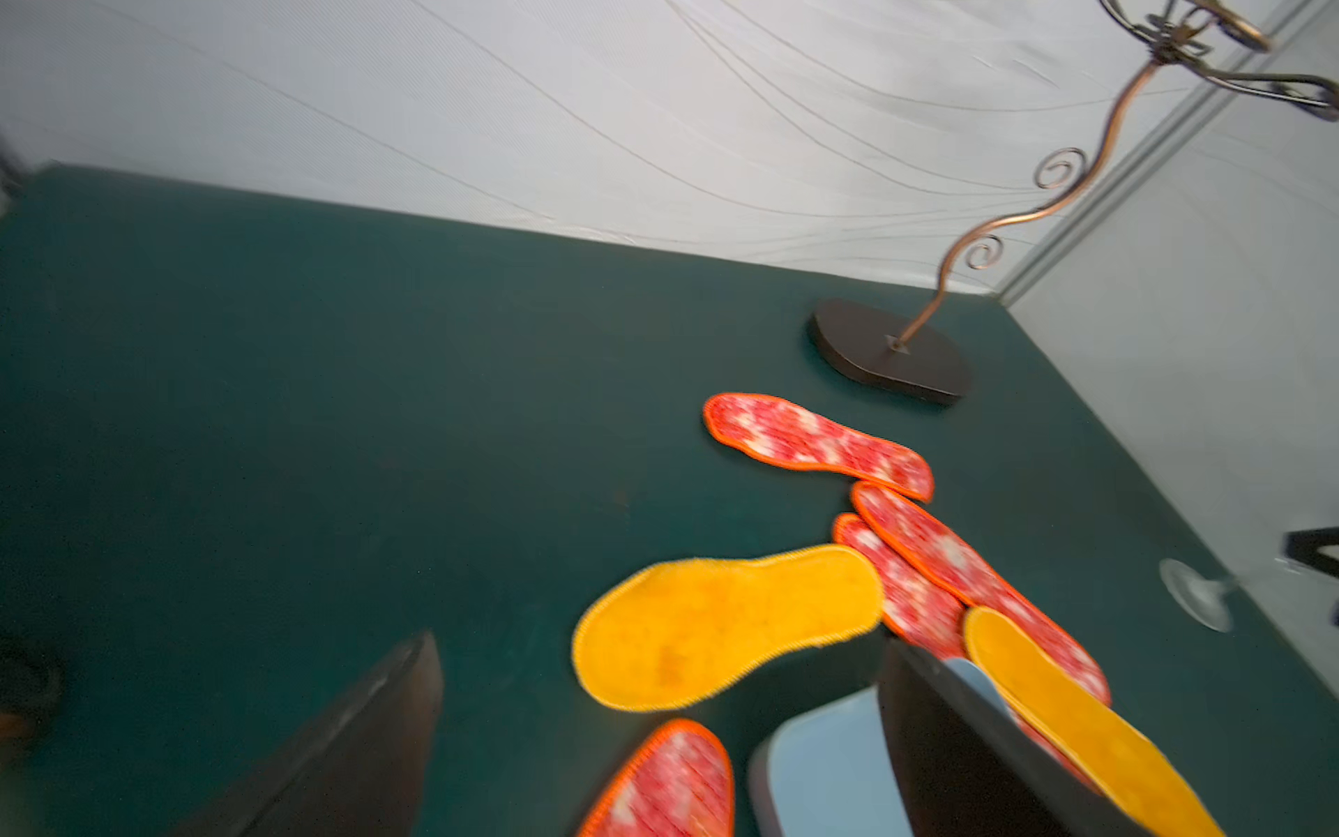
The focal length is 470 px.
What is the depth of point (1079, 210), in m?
0.695
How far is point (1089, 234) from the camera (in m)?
0.696
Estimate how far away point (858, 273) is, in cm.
68.5
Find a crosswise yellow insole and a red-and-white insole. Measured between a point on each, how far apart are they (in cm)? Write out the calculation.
Crosswise yellow insole: at (694, 620), depth ≈ 31.1 cm
Red-and-white insole: at (788, 437), depth ≈ 43.6 cm
Difference in the image plane ≈ 14.2 cm
Depth difference = 43.6 − 31.1 = 12.5 cm
Total distance = √(difference in the image plane² + depth difference²) = √(14.2² + 12.5²) = 18.9 cm
